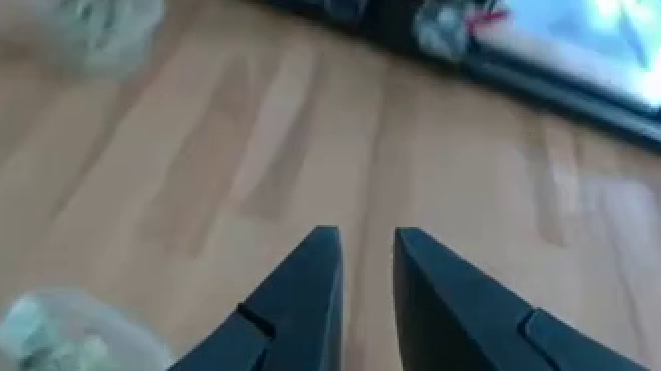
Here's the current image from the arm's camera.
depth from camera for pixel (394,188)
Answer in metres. 0.506 metres
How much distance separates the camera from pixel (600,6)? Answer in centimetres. 334.1 centimetres
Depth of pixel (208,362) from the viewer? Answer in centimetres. 6.5 centimetres
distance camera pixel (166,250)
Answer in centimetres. 39.3 centimetres
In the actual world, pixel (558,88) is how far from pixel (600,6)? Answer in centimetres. 301.0 centimetres
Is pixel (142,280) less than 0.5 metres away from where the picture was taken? Yes
